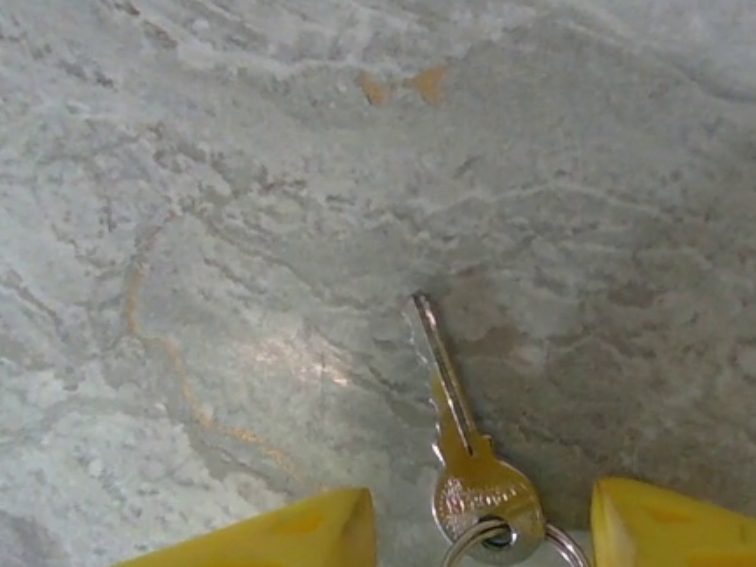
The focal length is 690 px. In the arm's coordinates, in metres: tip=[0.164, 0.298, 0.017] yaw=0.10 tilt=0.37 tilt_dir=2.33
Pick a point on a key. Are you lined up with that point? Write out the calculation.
Key: pixel (454, 426)
Spot straight below the gripper: (484, 518)
Offset right in the image ≈ -0.004 m
Offset up in the image ≈ 0.012 m
Image right, in the arm's axes = (cos(yaw), sin(yaw)) = (cos(0.10), sin(0.10)) = (0.995, 0.100)
Image up, in the arm's axes = (-sin(yaw), cos(yaw)) = (-0.100, 0.995)
Move = offset right × image right + offset up × image up = -0.004 × (0.995, 0.100) + 0.012 × (-0.100, 0.995) = (-0.005, 0.012) m
New position = tip + move = (0.164, 0.298) + (-0.005, 0.012) = (0.159, 0.310) m
Length of the move = √((-0.005)² + 0.012²) = 0.013 m
Lined up (within 0.02 m)? 0.013 < 0.02, so yes
